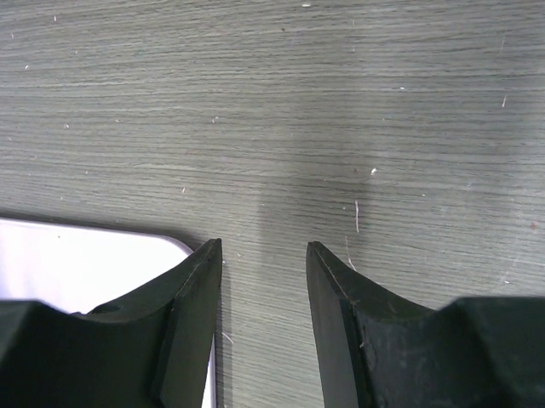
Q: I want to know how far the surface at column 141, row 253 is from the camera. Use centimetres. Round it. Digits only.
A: 22
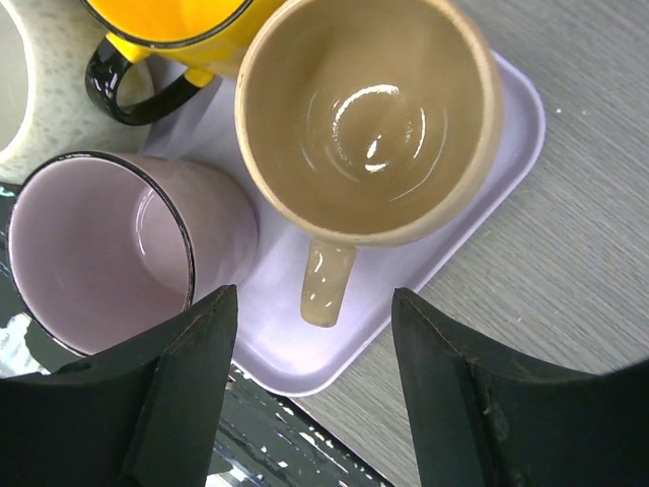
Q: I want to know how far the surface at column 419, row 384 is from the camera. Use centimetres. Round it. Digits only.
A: 11
